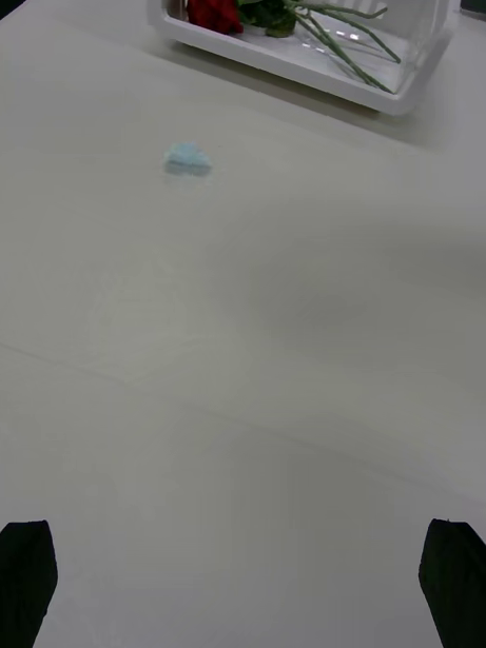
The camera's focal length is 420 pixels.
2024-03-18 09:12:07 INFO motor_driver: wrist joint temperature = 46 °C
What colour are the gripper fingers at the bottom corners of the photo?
Black
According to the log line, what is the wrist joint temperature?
46 °C
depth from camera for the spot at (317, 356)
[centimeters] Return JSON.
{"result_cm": 36.0}
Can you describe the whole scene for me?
A pale, mostly empty surface fills the view, with a small light blue object lying on it. At the top is a white container holding what looks like a red rose with green stems. Two dark gripper fingers show at the bottom corners.
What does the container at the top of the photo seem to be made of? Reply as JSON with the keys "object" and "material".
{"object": "container", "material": "plastic"}
